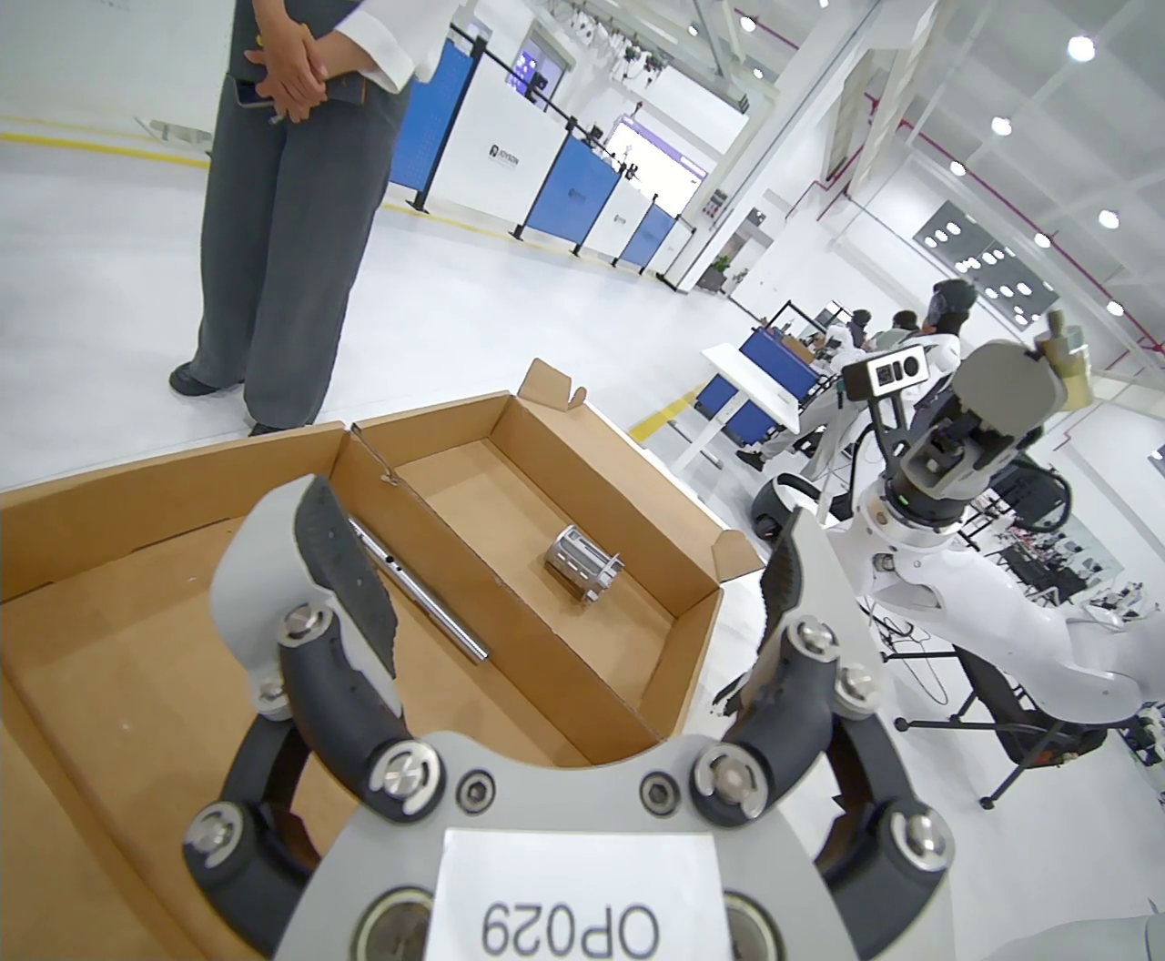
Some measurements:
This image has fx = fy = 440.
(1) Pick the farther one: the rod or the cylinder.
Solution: The cylinder
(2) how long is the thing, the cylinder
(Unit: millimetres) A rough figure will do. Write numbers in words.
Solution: Sixty-six millimetres
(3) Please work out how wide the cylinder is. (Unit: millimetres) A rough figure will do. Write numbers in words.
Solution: Forty-three millimetres
